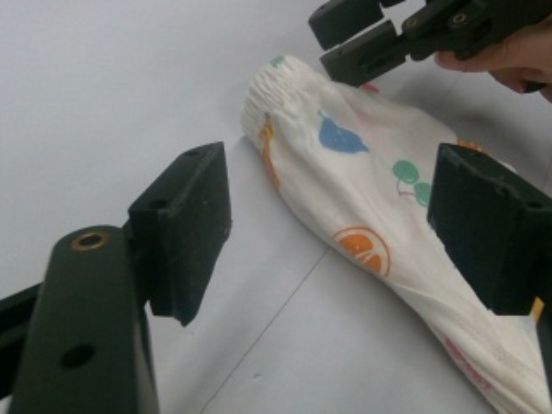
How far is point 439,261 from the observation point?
0.530 ft

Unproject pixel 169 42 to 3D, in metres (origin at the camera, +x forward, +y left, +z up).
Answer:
(0.238, 0.066, 0.103)

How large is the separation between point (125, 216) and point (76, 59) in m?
0.105

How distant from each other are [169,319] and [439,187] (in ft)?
0.364

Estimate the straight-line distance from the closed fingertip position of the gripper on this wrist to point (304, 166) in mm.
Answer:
69

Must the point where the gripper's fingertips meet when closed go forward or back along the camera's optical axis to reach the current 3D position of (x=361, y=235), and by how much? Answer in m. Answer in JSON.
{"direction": "forward", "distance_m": 0.054}

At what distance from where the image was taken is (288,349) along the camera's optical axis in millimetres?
153

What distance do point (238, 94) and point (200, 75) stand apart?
0.084 ft

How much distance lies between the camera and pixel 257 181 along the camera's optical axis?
0.196m

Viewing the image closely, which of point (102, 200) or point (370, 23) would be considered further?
point (370, 23)

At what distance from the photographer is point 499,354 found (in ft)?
0.483

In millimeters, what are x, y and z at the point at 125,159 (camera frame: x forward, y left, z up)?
(185, 72, 23)

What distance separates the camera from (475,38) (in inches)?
6.37

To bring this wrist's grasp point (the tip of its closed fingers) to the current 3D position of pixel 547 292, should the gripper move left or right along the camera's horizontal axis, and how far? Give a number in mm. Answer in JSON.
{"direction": "right", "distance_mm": 44}

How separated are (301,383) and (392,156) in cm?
11.9

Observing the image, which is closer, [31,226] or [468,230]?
[468,230]

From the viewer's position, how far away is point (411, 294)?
156mm

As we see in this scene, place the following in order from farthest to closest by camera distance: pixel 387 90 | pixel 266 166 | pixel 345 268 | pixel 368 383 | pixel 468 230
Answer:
pixel 387 90, pixel 266 166, pixel 345 268, pixel 368 383, pixel 468 230

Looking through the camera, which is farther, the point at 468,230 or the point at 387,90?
the point at 387,90

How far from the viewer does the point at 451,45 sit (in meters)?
0.168

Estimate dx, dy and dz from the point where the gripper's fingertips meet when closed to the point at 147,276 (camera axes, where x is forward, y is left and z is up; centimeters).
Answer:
(-2.6, 4.0, -1.9)

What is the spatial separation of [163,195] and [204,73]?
16.9cm

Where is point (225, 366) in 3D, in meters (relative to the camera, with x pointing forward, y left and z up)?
(0.145, 0.019, -0.061)

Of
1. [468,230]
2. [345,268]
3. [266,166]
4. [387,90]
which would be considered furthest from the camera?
[387,90]

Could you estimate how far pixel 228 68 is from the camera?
23.8cm

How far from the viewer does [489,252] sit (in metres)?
0.084

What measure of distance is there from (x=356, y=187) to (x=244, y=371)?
0.293 feet
